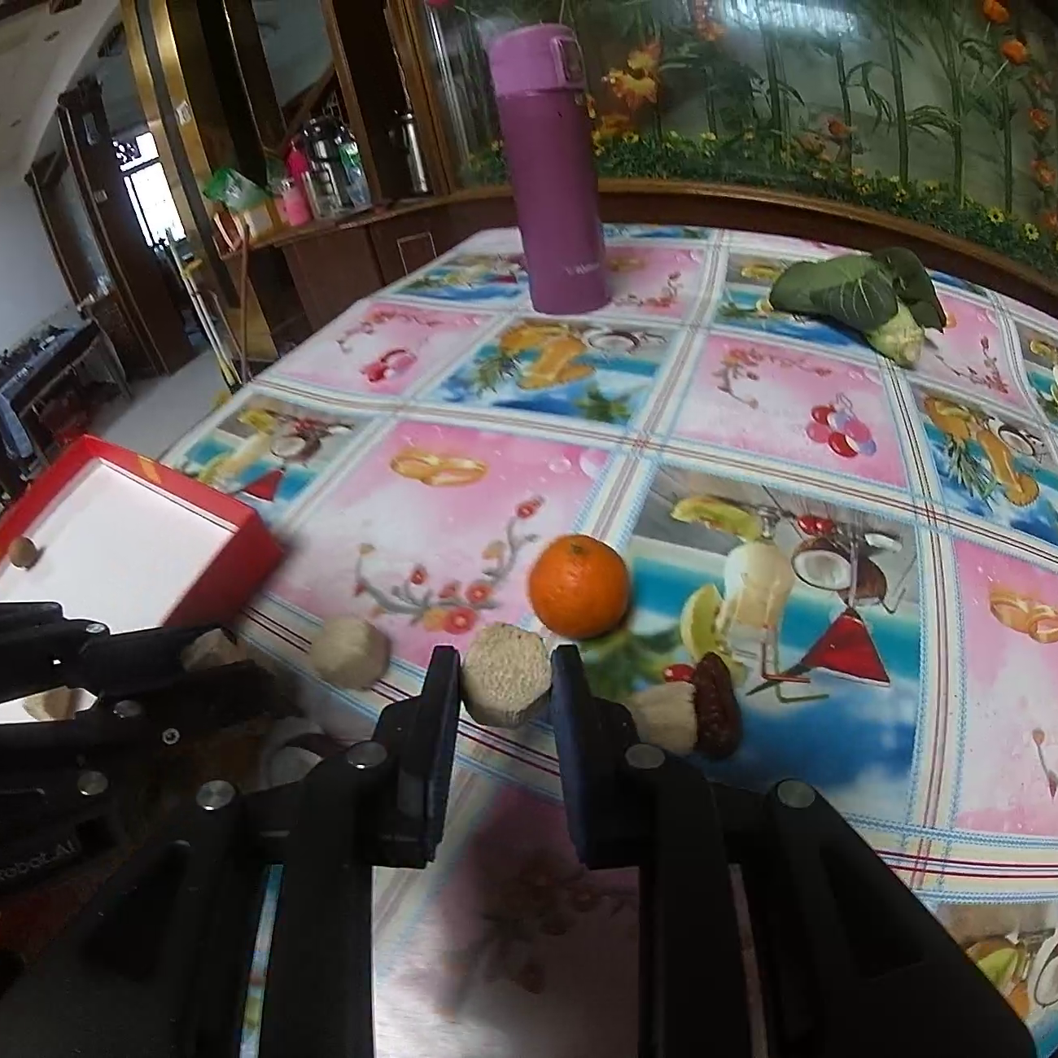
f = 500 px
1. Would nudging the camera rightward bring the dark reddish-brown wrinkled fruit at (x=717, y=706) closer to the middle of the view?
yes
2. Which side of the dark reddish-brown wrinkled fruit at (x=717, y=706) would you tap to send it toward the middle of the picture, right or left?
right
